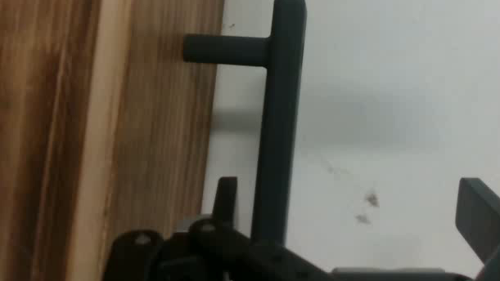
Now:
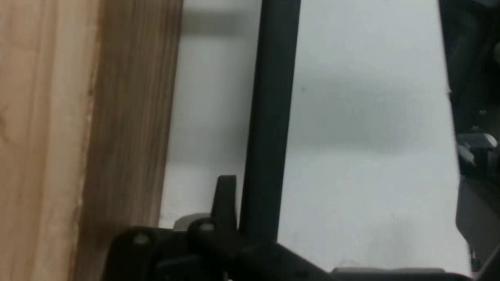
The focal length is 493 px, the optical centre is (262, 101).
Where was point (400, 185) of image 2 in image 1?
out of view
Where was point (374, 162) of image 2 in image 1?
out of view
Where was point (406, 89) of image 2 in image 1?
out of view
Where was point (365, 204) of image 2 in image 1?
out of view
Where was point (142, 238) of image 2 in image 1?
on the gripper
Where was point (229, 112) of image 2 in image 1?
out of view
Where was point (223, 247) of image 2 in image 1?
on the gripper
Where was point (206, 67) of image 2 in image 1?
out of view
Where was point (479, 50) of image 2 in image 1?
out of view
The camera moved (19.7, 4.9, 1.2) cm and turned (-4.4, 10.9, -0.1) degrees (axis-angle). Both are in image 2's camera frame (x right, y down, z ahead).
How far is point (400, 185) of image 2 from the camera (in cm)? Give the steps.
Match in image 1: out of view, so can't triangulate
Estimated depth ≈ 25.3 cm
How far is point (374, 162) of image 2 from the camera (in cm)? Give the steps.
Match in image 1: out of view, so can't triangulate
Estimated depth ≈ 25.5 cm
